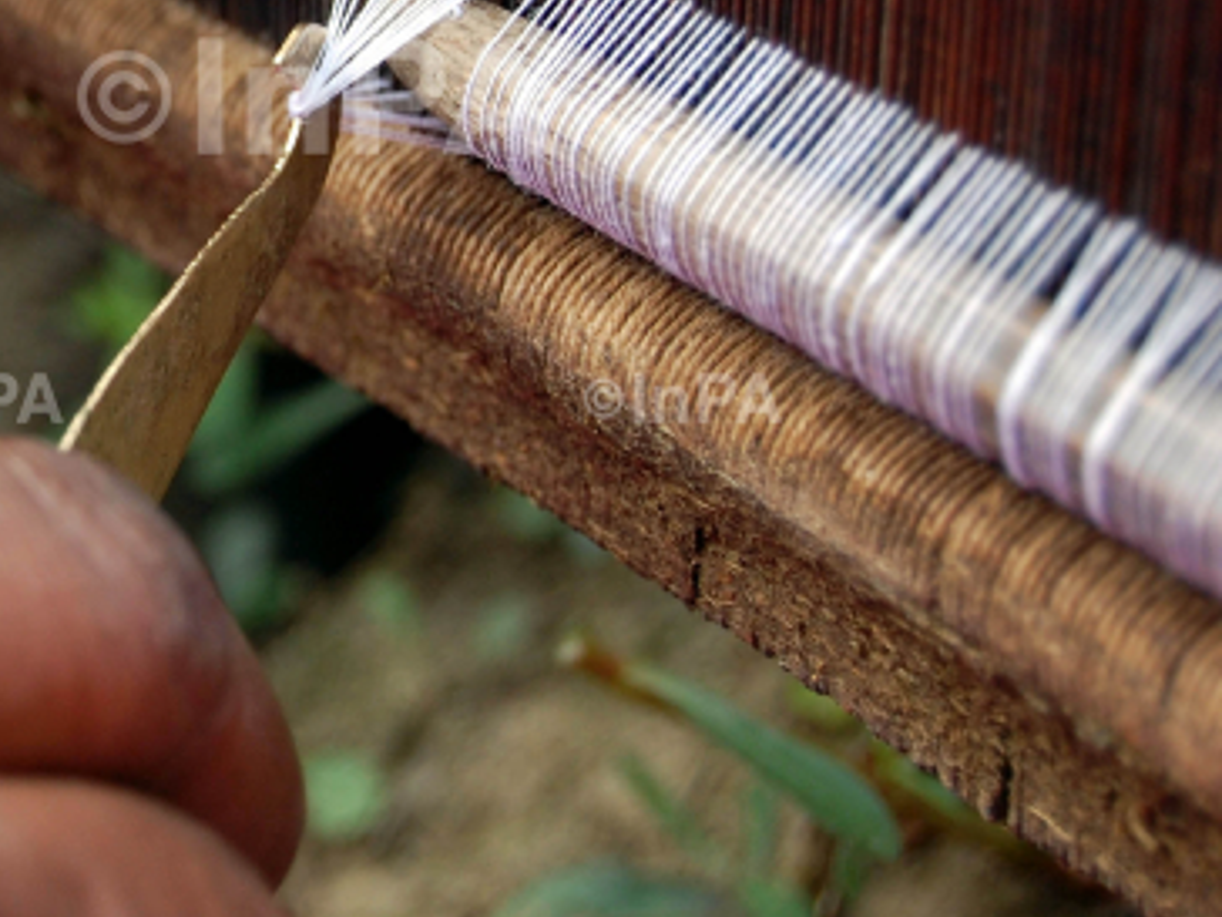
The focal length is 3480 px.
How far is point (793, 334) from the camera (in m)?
0.249
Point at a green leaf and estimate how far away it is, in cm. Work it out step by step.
Location: (780, 764)
Edges: (626, 666), (898, 841)
Size in the image = sqrt((898 - 626)**2 + (841 - 666)**2) = 323 px
Real size ~ 2.7 cm
Depth = focal length * real size / size in the image = 3480 * 2.7 / 323 = 29.1 cm
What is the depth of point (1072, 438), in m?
0.229
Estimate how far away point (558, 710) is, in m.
0.345
